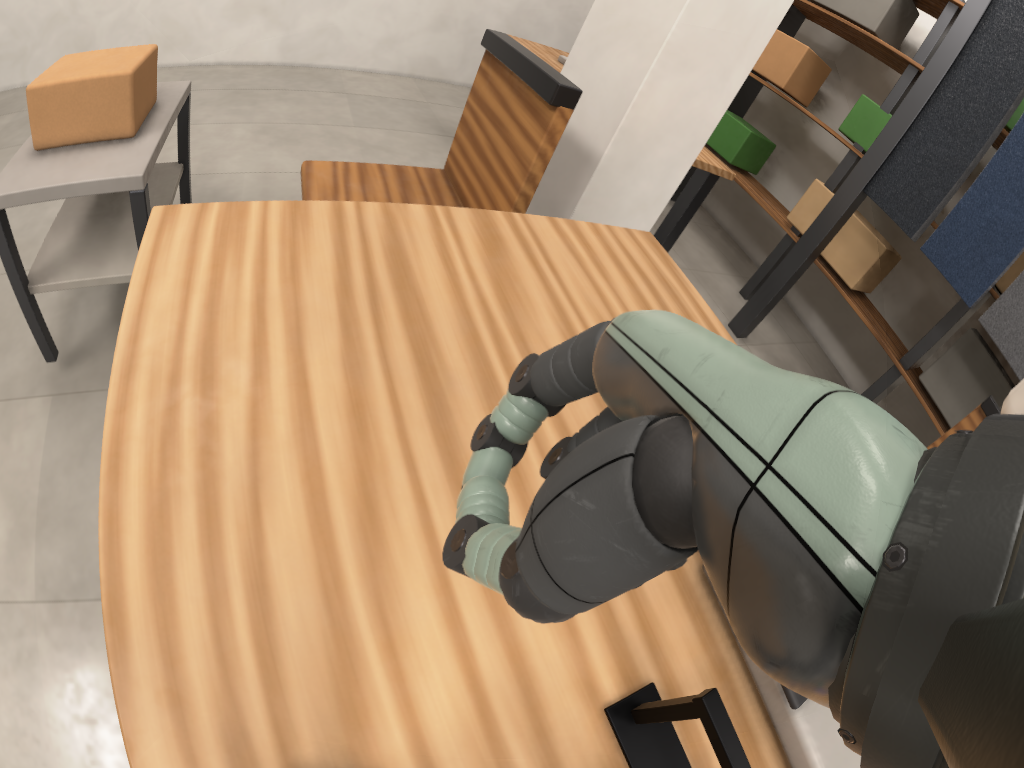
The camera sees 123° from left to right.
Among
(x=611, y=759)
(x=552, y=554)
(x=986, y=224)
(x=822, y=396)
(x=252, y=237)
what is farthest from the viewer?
(x=986, y=224)

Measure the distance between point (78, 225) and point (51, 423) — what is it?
22.20 inches

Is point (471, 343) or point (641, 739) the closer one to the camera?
point (641, 739)

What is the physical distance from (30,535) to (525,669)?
125.5cm

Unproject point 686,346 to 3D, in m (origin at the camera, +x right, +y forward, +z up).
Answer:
(0.041, 0.106, 0.009)

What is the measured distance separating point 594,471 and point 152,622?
0.379 metres

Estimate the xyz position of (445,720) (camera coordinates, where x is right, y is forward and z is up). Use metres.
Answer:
(-0.052, 0.308, -0.264)

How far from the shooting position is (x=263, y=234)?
561 millimetres

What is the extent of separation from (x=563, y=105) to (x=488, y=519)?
2.890 ft

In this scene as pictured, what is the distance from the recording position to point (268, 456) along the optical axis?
392 mm

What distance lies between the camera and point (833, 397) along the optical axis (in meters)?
0.068

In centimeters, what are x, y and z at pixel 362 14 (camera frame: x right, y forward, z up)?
(-111.0, 268.1, 274.3)

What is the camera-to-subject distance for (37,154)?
637mm

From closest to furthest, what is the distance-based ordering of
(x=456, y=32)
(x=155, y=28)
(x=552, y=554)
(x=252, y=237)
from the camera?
(x=552, y=554) → (x=252, y=237) → (x=155, y=28) → (x=456, y=32)

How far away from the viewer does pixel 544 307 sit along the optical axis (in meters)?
0.668

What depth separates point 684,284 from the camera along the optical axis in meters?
0.883

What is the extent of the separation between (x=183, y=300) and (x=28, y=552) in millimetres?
972

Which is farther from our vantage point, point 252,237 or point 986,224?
point 986,224

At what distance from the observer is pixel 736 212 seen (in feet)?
10.975

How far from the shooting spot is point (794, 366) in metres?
2.491

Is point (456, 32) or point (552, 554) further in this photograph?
point (456, 32)

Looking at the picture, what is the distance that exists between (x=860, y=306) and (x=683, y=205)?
3.906 feet

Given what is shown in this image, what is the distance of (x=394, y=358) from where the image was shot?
51.6 cm
